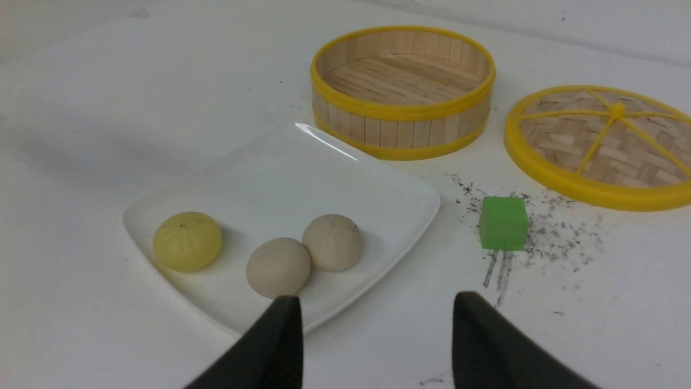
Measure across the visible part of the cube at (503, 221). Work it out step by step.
Real size ≈ 4.8 cm
Edge pixels: (503, 250), (504, 197)
Size in pixels = sqrt((504 - 503)^2 + (250 - 197)^2) = 53 px
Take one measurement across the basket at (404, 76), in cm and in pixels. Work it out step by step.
Real size ≈ 20.2 cm
Edge pixels: (312, 92), (490, 92)
Size in pixels = 490 - 312 = 178 px
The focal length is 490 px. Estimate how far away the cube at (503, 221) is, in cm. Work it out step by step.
Distance from the camera = focal length * real size / size in pixels = 490 * 4.8 / 53 = 44.4 cm
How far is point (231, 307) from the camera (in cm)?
39.9
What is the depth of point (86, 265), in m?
0.44
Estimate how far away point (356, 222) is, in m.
0.47
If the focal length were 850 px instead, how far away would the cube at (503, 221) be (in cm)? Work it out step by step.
Distance from the camera = focal length * real size / size in pixels = 850 * 4.8 / 53 = 77.0 cm
